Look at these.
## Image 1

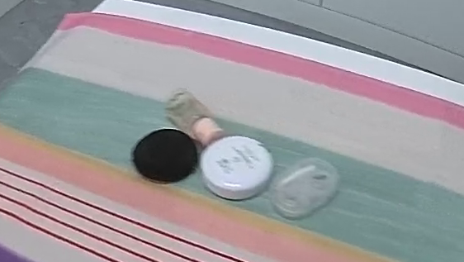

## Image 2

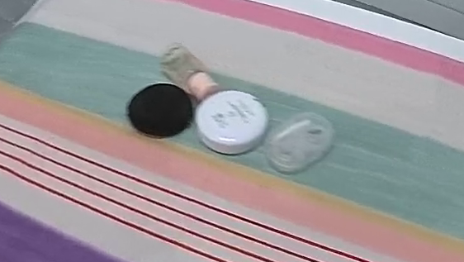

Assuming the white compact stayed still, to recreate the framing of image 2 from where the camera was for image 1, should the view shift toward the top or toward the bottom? Toward the bottom
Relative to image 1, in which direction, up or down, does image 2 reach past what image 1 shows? Down
